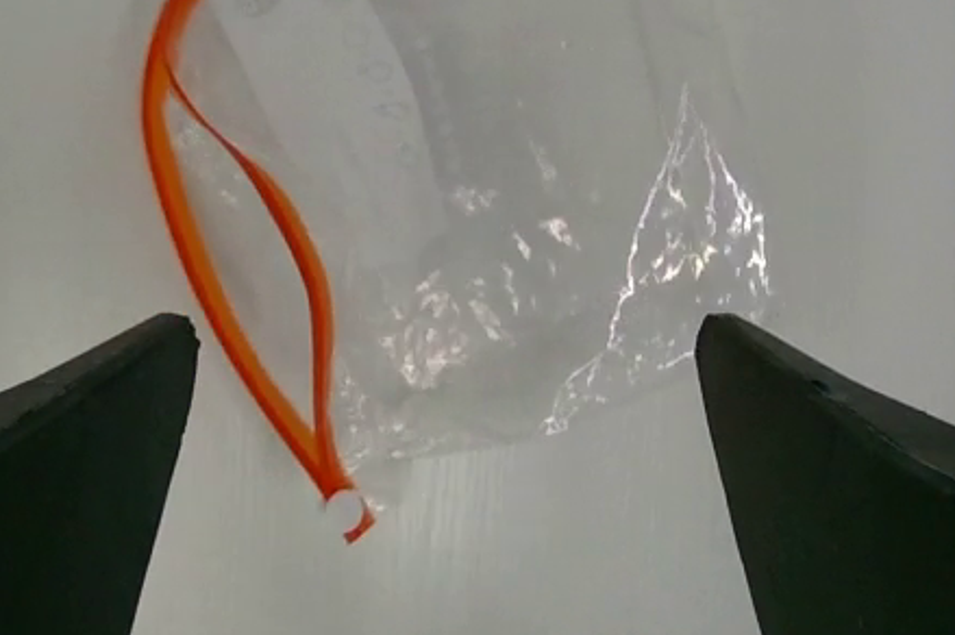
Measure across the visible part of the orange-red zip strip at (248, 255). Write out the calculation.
Actual size: about 22.3 cm
Edge pixels: (152, 33), (350, 490)
Apparent size = sqrt((350 - 152)^2 + (490 - 33)^2) = 498 px
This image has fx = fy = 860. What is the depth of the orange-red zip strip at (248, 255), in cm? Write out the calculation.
Distance = focal length * actual size / apparent size = 860 * 22.3 / 498 = 38.5 cm
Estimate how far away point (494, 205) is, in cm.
42.6
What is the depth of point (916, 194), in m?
0.496
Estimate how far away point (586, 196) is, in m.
0.439
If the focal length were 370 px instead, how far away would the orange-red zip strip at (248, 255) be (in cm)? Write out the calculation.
Distance = focal length * actual size / apparent size = 370 * 22.3 / 498 = 16.6 cm
